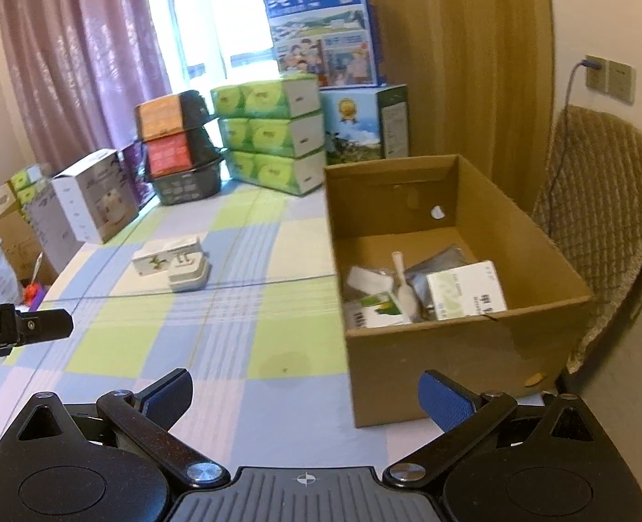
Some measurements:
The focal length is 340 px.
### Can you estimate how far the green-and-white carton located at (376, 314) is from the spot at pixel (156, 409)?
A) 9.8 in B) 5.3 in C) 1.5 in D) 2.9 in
A

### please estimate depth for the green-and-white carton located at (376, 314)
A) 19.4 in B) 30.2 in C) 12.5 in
C

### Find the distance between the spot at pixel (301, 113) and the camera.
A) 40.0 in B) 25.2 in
B

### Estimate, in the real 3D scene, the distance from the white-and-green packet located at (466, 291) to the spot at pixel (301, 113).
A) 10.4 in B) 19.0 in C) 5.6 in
B

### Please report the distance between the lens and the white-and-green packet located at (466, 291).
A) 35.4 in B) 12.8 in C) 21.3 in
B

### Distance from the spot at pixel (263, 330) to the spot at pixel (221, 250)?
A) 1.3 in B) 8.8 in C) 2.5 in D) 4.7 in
B

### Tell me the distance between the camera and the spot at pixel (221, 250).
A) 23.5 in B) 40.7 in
A

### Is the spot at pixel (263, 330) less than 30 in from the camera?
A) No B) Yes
B

